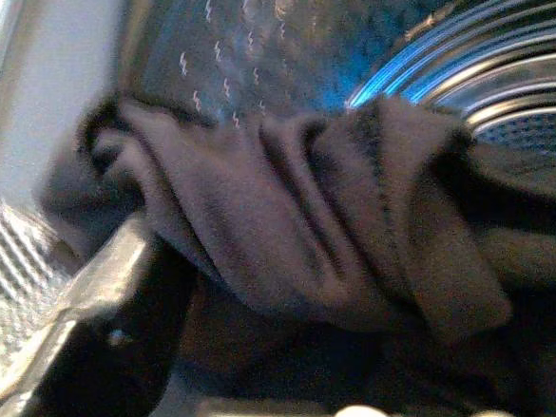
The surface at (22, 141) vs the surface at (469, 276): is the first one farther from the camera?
Yes.
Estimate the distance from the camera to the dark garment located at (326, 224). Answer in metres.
0.065
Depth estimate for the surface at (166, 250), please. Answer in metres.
0.070
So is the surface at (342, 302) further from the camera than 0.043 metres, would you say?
Yes.
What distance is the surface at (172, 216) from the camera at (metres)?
0.068
